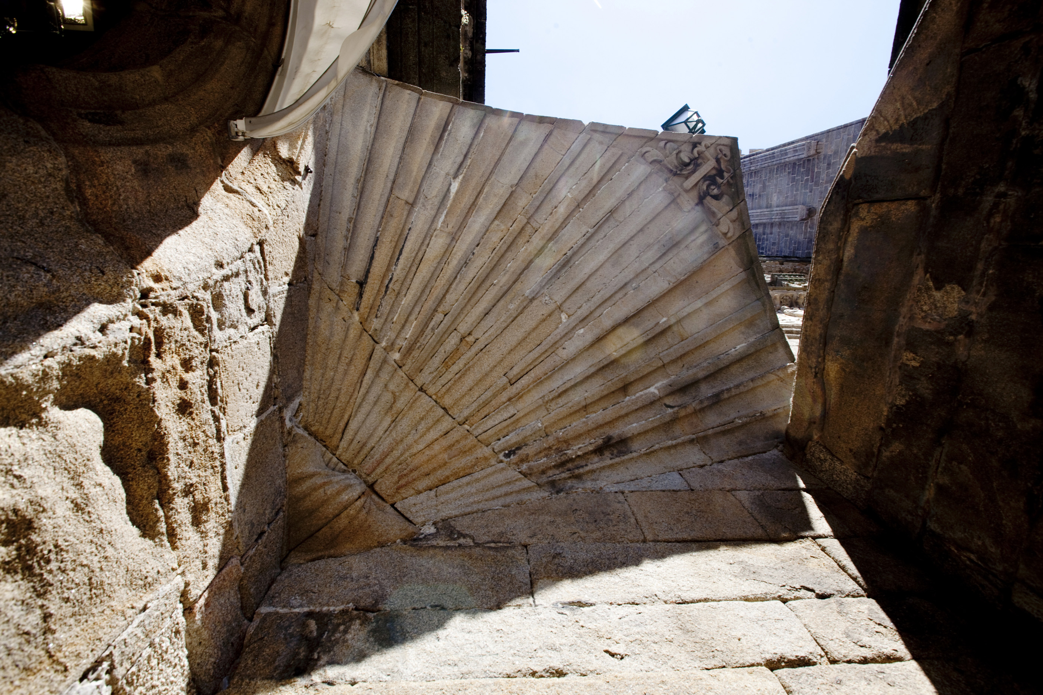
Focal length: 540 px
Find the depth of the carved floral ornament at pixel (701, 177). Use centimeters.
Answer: 321.3
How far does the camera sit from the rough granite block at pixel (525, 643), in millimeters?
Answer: 2051
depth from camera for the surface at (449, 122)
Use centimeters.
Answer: 313.6
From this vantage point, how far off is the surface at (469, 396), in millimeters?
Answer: 3029
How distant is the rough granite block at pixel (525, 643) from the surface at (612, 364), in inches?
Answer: 62.1
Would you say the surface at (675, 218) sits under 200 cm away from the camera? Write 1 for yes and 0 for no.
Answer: 0
